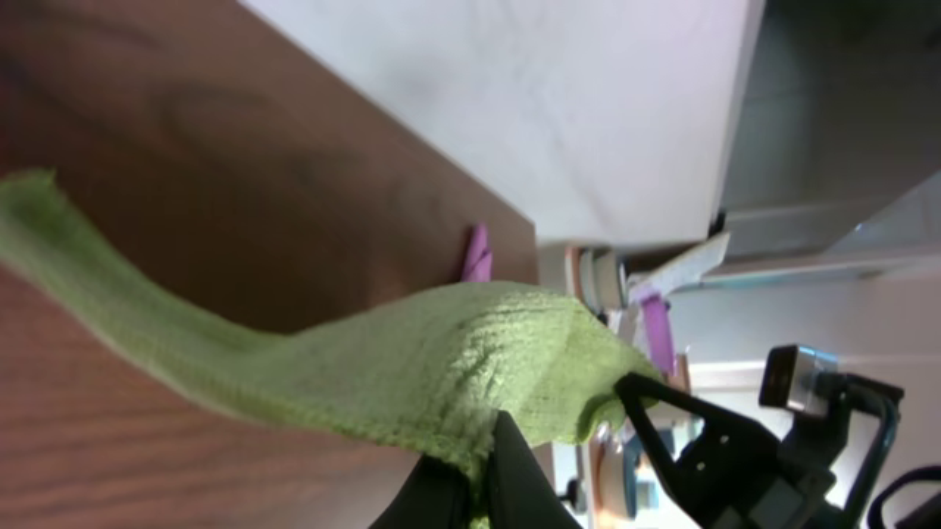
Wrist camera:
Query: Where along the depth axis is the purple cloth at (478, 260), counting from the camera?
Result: ~65.5 cm
